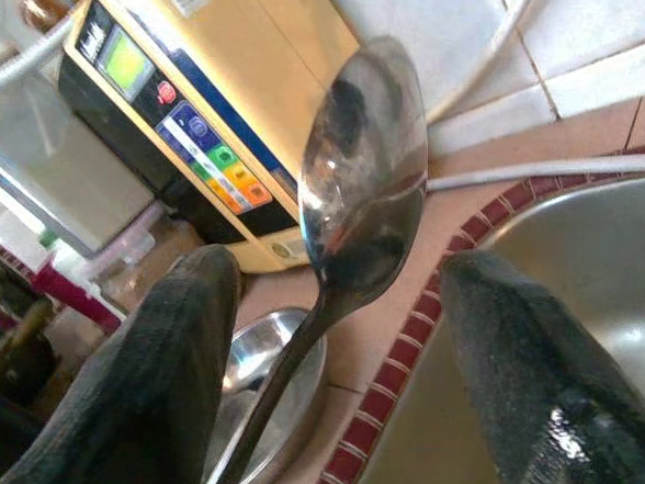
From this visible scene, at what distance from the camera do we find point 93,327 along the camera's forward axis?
73.8 centimetres

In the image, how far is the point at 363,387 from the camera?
0.903ft

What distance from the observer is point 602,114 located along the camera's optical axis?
0.317m

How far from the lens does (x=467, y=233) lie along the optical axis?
32.3 centimetres

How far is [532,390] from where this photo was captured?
6.2cm

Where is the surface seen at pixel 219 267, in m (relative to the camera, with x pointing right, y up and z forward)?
(-0.022, -0.005, 0.094)

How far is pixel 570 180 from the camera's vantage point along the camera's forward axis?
295 mm

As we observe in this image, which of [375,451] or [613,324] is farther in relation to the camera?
[613,324]

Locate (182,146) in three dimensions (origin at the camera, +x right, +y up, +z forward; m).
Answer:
(-0.117, 0.080, 0.363)

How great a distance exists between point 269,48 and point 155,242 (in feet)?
0.771

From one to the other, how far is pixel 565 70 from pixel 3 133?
0.487m

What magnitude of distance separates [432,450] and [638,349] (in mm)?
180

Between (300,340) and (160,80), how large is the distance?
0.921ft

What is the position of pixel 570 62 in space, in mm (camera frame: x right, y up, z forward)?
(180, 130, 316)

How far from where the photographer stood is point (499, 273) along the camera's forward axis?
0.082 m

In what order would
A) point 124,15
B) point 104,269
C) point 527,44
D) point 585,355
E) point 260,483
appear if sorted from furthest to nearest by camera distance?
1. point 104,269
2. point 527,44
3. point 124,15
4. point 260,483
5. point 585,355

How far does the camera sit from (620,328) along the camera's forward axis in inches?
12.84

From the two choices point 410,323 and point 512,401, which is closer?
point 512,401

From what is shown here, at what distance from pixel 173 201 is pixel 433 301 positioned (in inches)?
11.78

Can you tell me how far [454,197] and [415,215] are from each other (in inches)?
10.45

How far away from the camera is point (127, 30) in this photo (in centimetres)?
29.3

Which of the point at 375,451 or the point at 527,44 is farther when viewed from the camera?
the point at 527,44

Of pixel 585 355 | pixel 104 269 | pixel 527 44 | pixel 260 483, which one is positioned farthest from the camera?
pixel 104 269
